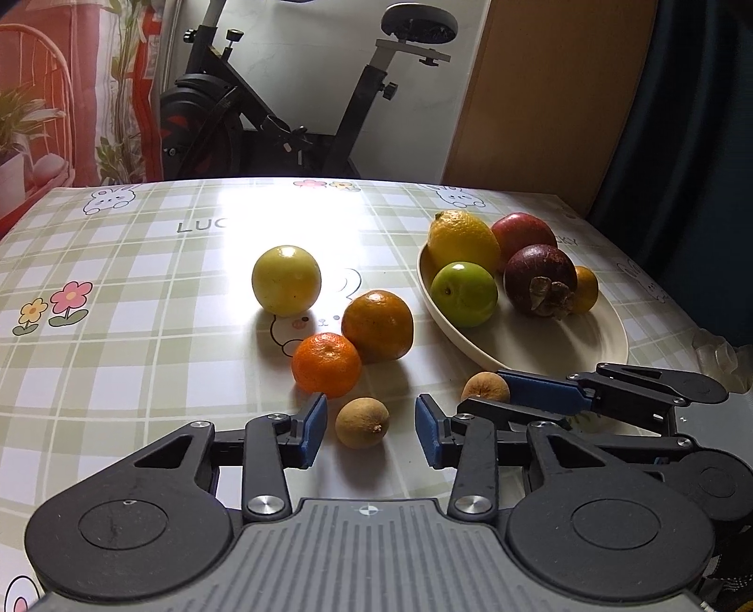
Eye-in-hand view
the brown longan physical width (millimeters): 26
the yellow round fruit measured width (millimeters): 44
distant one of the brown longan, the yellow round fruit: yellow round fruit
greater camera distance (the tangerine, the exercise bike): exercise bike
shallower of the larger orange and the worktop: larger orange
